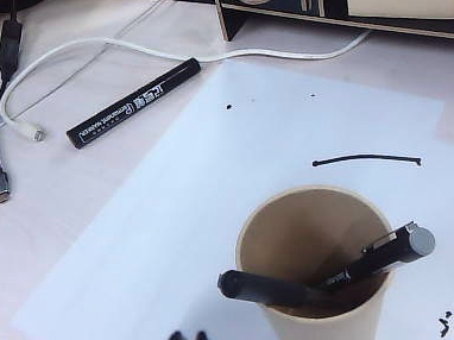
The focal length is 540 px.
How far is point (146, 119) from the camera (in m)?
0.489
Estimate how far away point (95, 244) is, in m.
0.400
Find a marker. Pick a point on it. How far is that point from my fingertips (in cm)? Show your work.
Where the fingertips would meet: at (192, 339), depth ~ 9.6 cm
Marker: at (132, 104), depth ~ 49.0 cm
Forward = object depth - fingertip depth = 49.0 - 9.6 = 39.4 cm
Right of the fingertips ~ -9.2 cm
Down from the fingertips ~ -6.0 cm
Total distance = sqrt(forward**2 + right**2 + down**2) = sqrt(39.4**2 + (-9.2)**2 + (-6.0)**2) = 40.9 cm
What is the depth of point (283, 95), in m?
0.480
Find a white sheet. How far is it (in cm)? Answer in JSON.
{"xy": [134, 282], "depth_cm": 37.1}
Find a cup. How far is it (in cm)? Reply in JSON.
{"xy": [309, 231], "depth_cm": 29.9}
